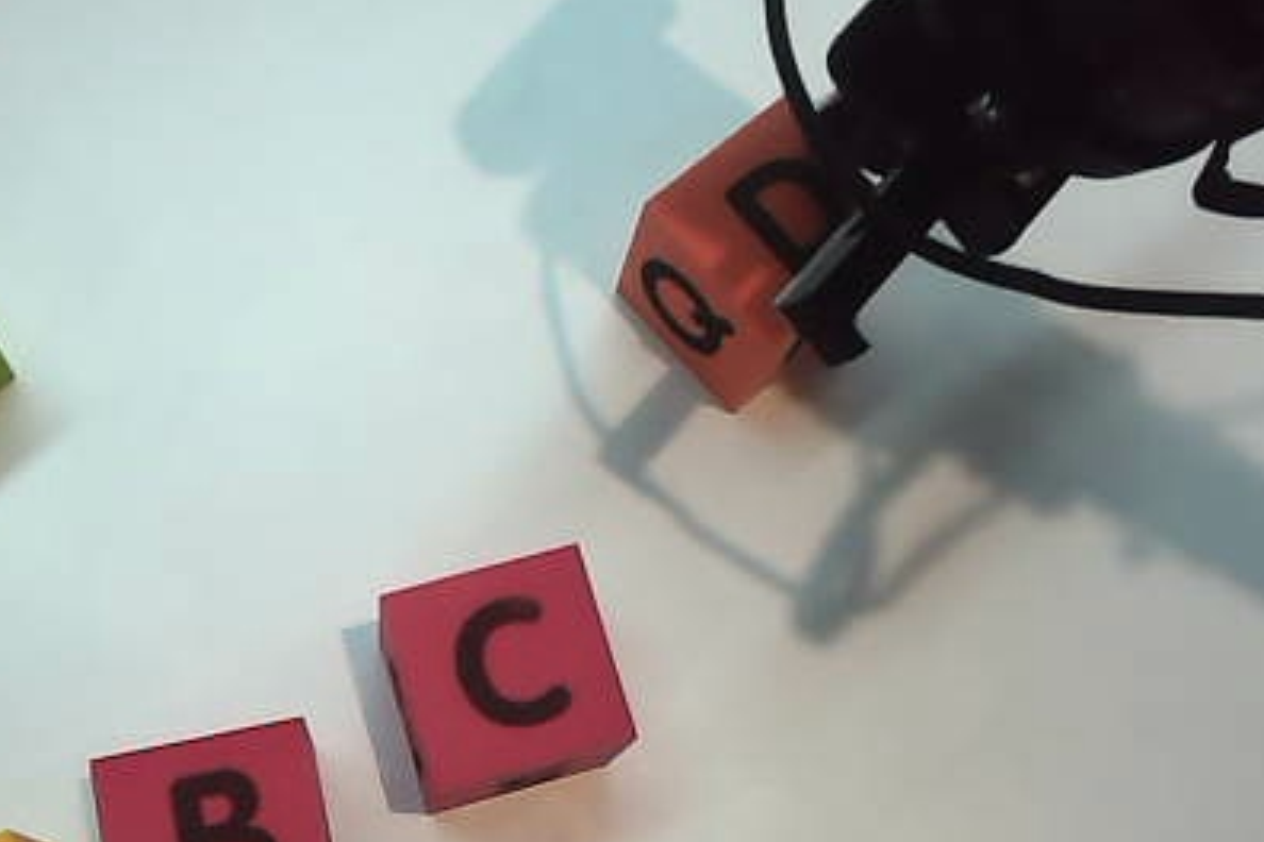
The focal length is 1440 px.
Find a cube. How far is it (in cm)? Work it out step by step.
Location: (499, 661)
Edges: (475, 572), (535, 784)
Size in the image = sqrt((535 - 475)^2 + (784 - 572)^2) = 220 px
True size: about 5.3 cm
Depth = focal length * true size / size in the image = 1440 * 5.3 / 220 = 34.7 cm
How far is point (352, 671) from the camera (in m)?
0.40
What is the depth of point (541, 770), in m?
0.34
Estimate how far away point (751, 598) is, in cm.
40.3
